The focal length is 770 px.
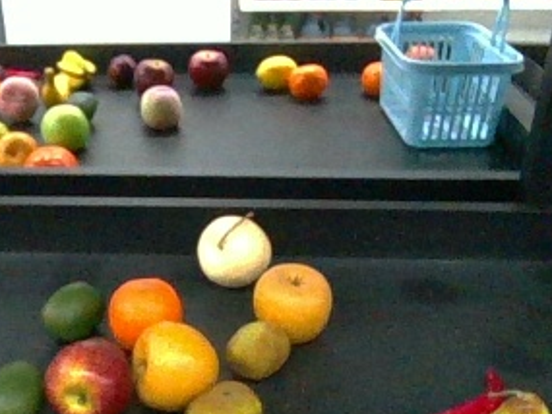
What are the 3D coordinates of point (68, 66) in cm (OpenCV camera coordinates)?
(-45.5, -30.7, 169.3)

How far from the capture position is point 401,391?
77.4cm

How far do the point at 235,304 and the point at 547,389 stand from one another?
0.346m

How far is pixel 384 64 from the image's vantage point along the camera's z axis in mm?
1563

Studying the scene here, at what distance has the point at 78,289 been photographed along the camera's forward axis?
0.828 metres

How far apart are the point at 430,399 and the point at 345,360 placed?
98mm

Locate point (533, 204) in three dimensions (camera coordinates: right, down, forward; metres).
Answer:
(0.337, 0.000, 1.071)

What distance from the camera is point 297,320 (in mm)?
816

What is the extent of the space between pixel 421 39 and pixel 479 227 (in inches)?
29.10

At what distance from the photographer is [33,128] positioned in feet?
4.702

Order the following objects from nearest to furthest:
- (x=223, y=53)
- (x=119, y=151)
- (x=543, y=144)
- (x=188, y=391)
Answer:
(x=188, y=391)
(x=543, y=144)
(x=119, y=151)
(x=223, y=53)

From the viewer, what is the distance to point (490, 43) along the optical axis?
1565mm

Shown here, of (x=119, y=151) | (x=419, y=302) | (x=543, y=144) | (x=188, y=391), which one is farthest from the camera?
(x=119, y=151)

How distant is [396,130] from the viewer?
1.496m

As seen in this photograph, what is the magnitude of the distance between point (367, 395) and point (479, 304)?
0.775ft

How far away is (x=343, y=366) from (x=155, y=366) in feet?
0.695

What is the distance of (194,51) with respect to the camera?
182.7 centimetres

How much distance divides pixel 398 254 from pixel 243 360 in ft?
1.109

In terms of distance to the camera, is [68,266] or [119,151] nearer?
[68,266]

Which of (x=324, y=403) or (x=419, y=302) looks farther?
(x=419, y=302)

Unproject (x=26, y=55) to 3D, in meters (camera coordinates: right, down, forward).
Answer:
(-0.576, -0.350, 1.769)

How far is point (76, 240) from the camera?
994 millimetres
